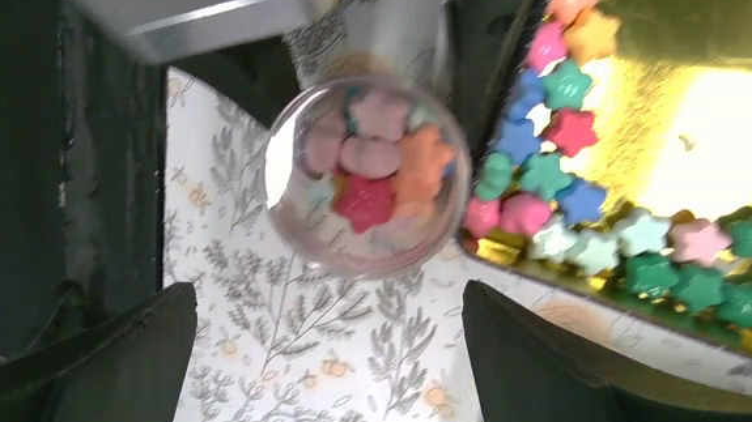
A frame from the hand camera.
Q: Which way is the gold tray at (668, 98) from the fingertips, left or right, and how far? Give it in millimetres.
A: 158 right
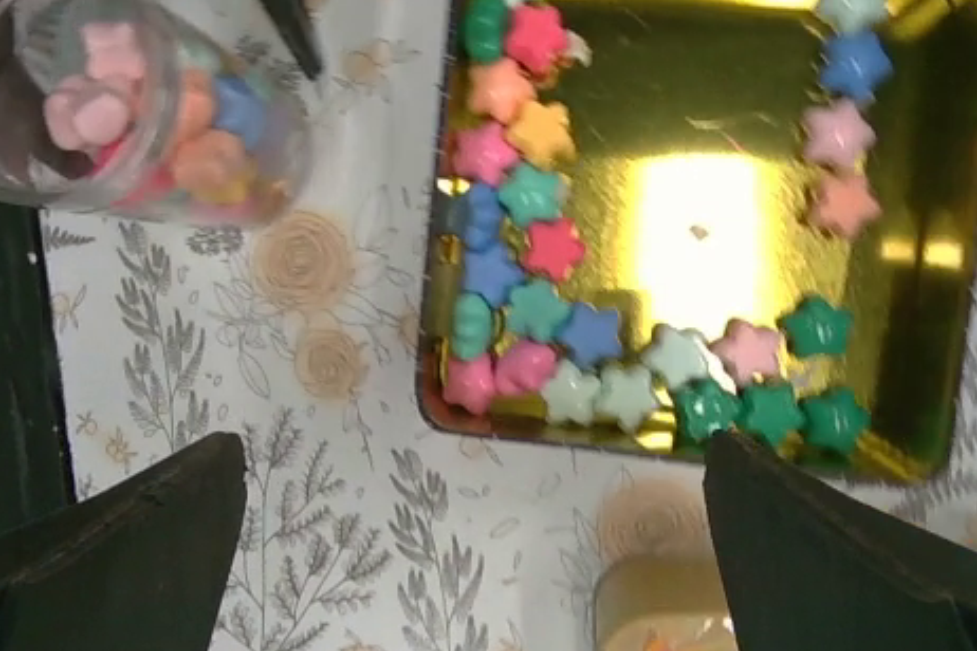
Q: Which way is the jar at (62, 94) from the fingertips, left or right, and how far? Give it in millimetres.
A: 115 left
